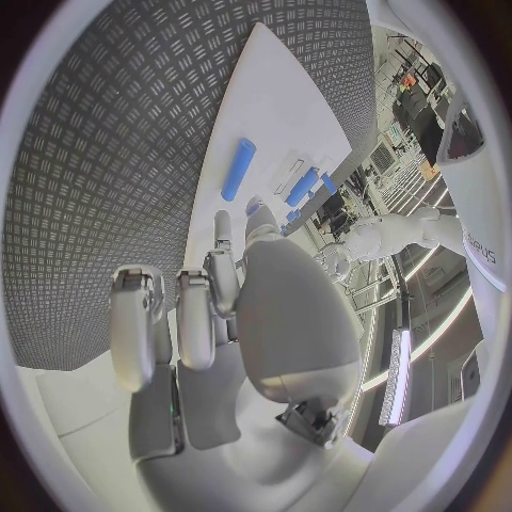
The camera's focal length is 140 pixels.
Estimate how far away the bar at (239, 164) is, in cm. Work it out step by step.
Physical span ≈ 4.8 cm
Opposite edges: (225, 199), (249, 141)
Span in the image = √((249 − 225)² + (199 − 141)²) = 63 px
Distance = focal length × physical span / span in the image = 140 × 4.8 / 63 = 10.7 cm
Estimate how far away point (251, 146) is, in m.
0.101
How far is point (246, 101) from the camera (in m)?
0.080
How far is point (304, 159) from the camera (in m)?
0.164
